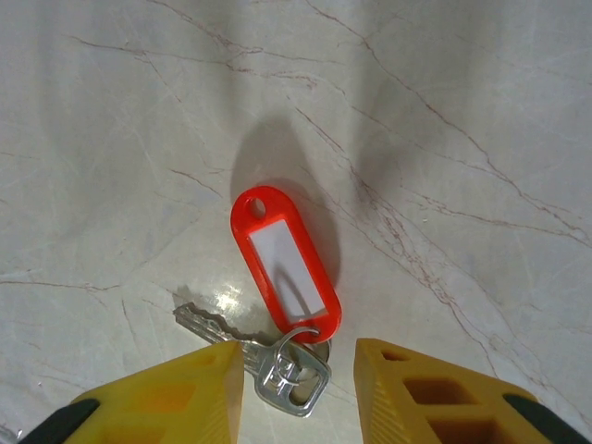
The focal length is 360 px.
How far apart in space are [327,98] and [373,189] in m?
0.03

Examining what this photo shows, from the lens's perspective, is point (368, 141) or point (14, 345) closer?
point (368, 141)

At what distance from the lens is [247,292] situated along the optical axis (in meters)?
0.11

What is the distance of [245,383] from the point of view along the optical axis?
11.8cm

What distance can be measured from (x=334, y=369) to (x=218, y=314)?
0.04 m

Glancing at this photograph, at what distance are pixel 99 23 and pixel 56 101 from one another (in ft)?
0.10

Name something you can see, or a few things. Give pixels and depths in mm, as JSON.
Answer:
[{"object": "tabletop", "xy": [462, 111], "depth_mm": 91}, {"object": "keys", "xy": [282, 365], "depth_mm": 112}]

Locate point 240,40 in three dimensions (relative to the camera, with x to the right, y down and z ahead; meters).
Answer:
(-0.014, -0.051, 0.101)

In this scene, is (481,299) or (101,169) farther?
(101,169)

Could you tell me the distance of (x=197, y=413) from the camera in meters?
0.06

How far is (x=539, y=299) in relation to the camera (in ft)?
0.31

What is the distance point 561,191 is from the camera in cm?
8.9

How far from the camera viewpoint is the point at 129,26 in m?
0.11

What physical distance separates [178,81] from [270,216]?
4.9 centimetres

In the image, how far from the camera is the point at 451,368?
0.239 feet

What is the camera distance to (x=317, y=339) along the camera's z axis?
0.11 metres

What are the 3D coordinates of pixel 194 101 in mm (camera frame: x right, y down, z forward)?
(-29, -36, 107)

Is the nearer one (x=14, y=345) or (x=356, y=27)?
(x=356, y=27)
